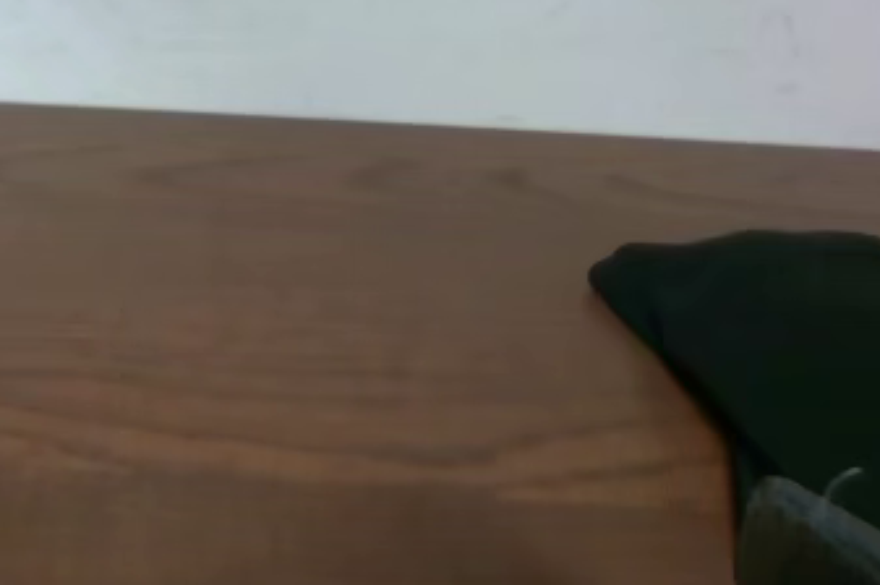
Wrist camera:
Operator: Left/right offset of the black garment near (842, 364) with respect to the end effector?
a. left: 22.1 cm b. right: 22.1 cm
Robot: b.
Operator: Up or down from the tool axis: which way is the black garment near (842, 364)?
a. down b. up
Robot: a.
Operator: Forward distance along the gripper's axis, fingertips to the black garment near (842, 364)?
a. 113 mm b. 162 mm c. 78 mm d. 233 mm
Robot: d.
